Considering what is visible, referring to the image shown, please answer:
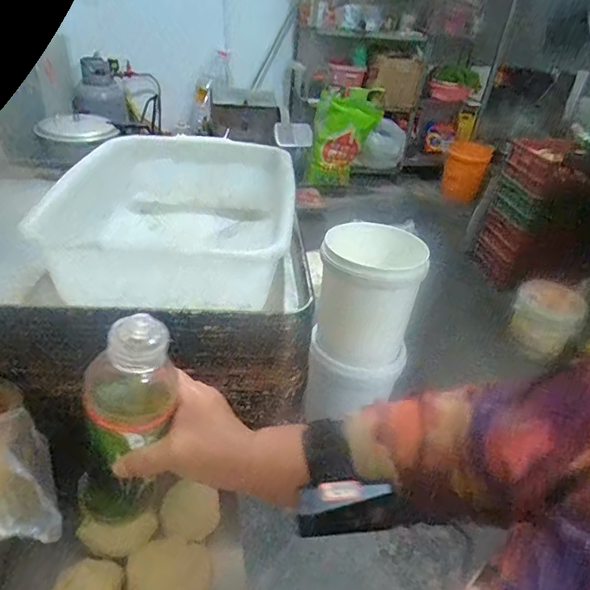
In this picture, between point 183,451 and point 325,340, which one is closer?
point 183,451

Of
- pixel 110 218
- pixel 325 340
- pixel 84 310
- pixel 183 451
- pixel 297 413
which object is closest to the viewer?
pixel 183 451

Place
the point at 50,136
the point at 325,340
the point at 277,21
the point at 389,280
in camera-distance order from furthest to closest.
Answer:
the point at 277,21 → the point at 50,136 → the point at 325,340 → the point at 389,280

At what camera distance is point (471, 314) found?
1395mm

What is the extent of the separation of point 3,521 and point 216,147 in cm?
53.9

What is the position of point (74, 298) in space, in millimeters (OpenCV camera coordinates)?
(-233, 4, 516)

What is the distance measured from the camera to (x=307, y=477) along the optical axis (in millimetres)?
377

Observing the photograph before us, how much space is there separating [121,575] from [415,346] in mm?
1154

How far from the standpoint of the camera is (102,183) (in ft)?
2.243

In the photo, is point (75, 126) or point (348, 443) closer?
point (348, 443)

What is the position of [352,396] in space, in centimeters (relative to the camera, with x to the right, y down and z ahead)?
(18.1, 31.7, 152.8)

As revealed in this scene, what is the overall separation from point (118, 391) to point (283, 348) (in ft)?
0.733

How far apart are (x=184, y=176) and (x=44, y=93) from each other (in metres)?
2.150

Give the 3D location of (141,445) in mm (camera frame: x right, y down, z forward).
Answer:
(-122, 119, 386)

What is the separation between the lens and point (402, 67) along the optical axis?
2.573 metres

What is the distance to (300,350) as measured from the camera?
1.824 feet

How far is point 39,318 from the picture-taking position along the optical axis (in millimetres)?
486

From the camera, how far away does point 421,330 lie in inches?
57.26

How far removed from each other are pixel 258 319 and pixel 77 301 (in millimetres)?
193

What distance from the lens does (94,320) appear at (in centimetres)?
49.7

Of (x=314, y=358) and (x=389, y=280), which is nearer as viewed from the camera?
(x=389, y=280)

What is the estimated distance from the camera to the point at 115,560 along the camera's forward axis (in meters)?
0.509

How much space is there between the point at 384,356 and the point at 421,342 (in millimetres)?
118
